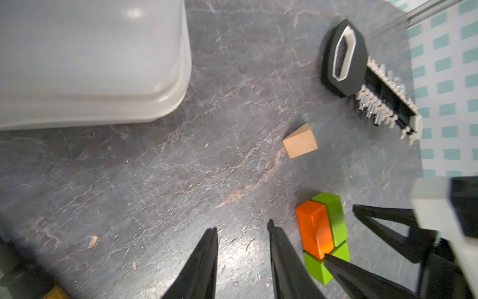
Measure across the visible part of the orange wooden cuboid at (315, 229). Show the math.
Real size ≈ 4.0 cm
Endpoints: (300, 232), (329, 227)
Size in the image = √((329 − 300)² + (232 − 227)²) = 29 px
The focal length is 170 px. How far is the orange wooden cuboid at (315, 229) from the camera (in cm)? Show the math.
Depth = focal length × real size ÷ size in the image = 170 × 4.0 ÷ 29 = 23.4 cm
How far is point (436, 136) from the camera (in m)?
0.503
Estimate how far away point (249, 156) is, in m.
0.211
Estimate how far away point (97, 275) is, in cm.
13.8
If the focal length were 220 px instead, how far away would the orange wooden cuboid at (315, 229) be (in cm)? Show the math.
Depth = focal length × real size ÷ size in the image = 220 × 4.0 ÷ 29 = 30.3 cm
